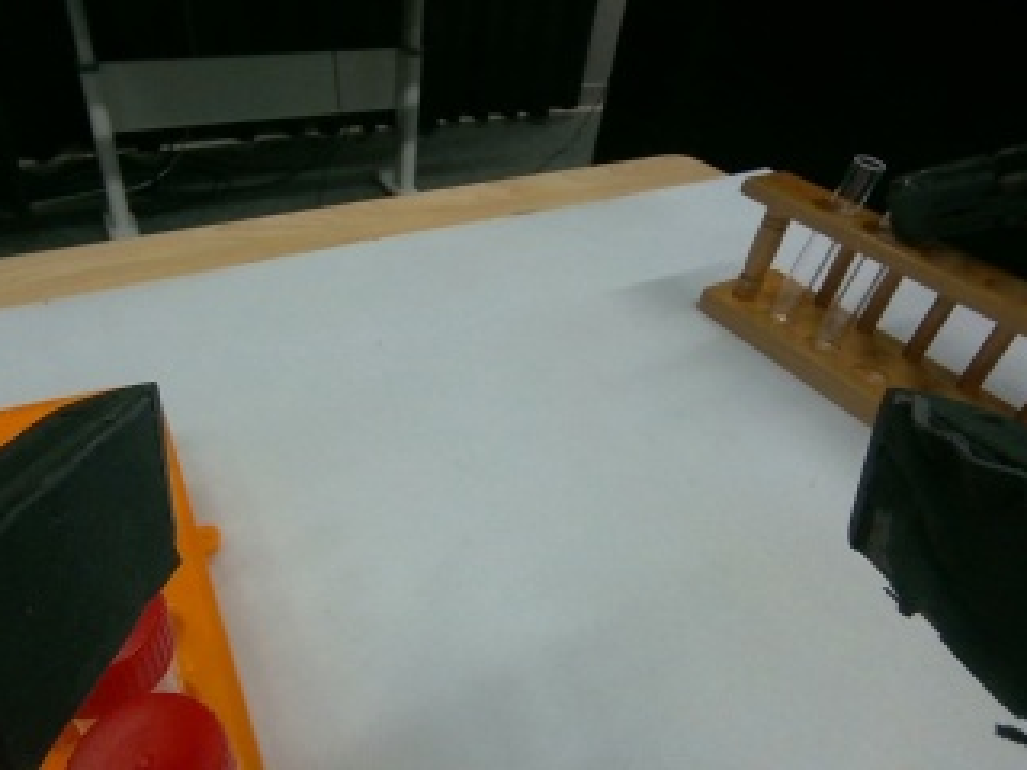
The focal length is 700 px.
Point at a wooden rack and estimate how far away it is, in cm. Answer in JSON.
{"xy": [874, 360], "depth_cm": 37.9}
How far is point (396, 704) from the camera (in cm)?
22.3
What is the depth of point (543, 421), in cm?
33.8
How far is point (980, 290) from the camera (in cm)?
30.0
